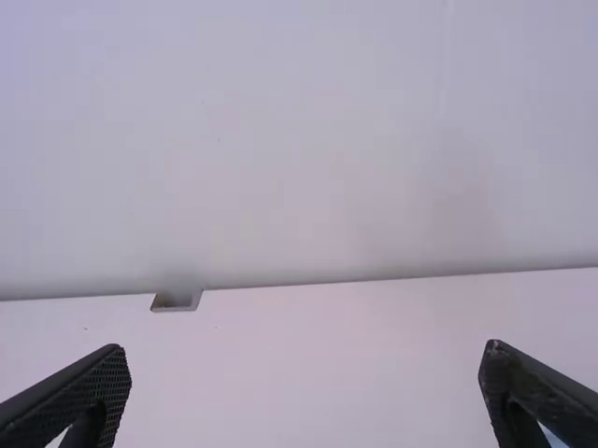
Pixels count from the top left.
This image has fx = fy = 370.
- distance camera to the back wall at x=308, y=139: 36 centimeters
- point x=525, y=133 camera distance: 34 centimeters
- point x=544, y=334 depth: 36 centimeters
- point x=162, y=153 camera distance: 38 centimeters
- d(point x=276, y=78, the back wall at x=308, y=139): 6 centimeters
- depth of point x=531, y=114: 32 centimeters
